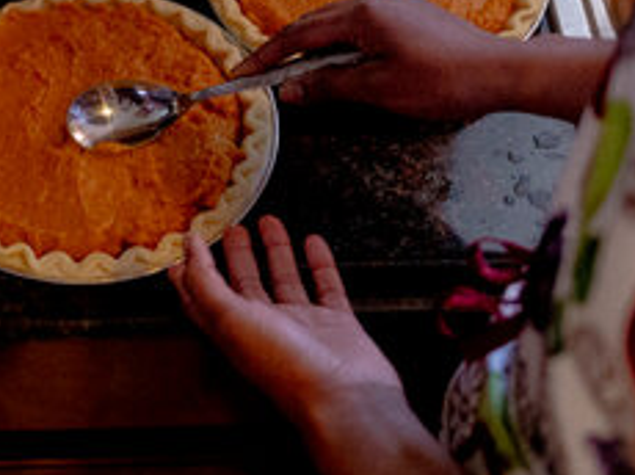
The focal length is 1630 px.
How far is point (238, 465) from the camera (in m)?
1.031
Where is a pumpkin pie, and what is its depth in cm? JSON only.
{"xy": [59, 180], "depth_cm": 101.8}
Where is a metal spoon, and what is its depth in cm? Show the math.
Pixel: (167, 103)
Edge pixels: (64, 125), (360, 53)
Apparent span = √((360 − 64)² + (125 − 53)²) = 305 px
Actual span ≈ 19.4 cm
Distance = focal length × actual span ÷ apparent span = 1630 × 19.4 ÷ 305 = 103.7 cm
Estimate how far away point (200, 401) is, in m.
0.999
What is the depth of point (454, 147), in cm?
103.4
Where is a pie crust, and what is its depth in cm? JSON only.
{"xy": [59, 144], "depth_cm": 103.5}
